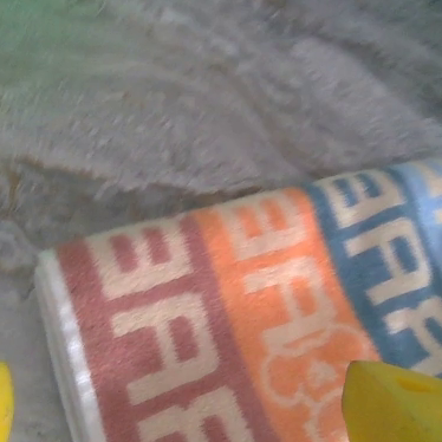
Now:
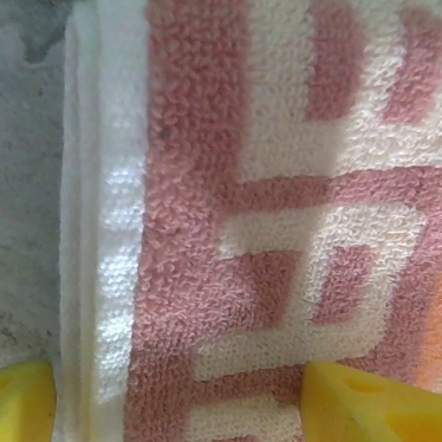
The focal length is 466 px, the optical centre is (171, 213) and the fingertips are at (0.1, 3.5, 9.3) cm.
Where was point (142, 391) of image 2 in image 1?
[108, 413]
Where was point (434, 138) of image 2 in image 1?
[181, 263]
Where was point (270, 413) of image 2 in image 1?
[181, 415]
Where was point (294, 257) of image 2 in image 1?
[151, 329]
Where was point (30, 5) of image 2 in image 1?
[18, 280]
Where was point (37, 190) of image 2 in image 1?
[38, 353]
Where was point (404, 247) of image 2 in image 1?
[200, 311]
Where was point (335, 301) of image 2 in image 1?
[185, 346]
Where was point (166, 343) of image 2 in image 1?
[109, 384]
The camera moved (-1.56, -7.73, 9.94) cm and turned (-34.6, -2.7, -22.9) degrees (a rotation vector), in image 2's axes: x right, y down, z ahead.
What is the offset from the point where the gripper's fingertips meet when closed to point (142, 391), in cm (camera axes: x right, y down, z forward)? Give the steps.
Same point in image 1: (108, 413)
Lens distortion: small
With the camera's turn undone = (108, 413) rotated by (34.6, 2.7, 22.9) degrees = (119, 92)
Shift in y = 92 − 391 = -299 px
Pixels from centre = 92 − 213 = -121 px
Depth = (focal length × move down − pixels from centre × move ahead) / shift = (466 × (-7.73) − (-121) × 9.94) / (-299) = (-3602.18 − (-1202.74)) / (-299) = -2399.44 / (-299) = 8.0 cm
Right of the camera = (x − centre x) × depth / focal length = (142 − 171) × 8.0 / 466 = -0.5 cm
Down from the camera = (y − centre y) × depth / focal length = (391 − 213) × 8.0 / 466 = 3.1 cm
From the fingertips = (right, down, depth) − fingertips = (-0.5, 3.1, 8.0) − (0.1, 3.5, 9.3) = (-0.6, -0.4, -1.3) cm
Is that point where the fingertips would close? yes
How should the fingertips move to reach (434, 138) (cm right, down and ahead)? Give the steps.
Same point in image 1: (181, 263)
Lens distortion: small
With the camera's turn undone = (181, 263) rotated by (34.6, 2.7, 22.9) degrees = (245, -26)
Shift in x = 245 − 434 = -189 px
Pixels from centre = 245 − 171 = 74 px
Depth = (focal length × move right − pixels from centre × move ahead) / shift = (466 × (-1.56) − 74 × 9.94) / (-189) = (-726.96 − 735.56) / (-189) = -1462.52 / (-189) = 7.7 cm
Right of the camera = (x − centre x) × depth / focal length = (434 − 171) × 7.7 / 466 = 4.3 cm
Down from the camera = (y − centre y) × depth / focal length = (138 − 213) × 7.7 / 466 = -1.2 cm
From the fingertips = (right, down, depth) − fingertips = (4.3, -1.2, 7.7) − (0.1, 3.5, 9.3) = (4.2, -4.7, -1.6) cm
Is that point where the fingertips would close? no
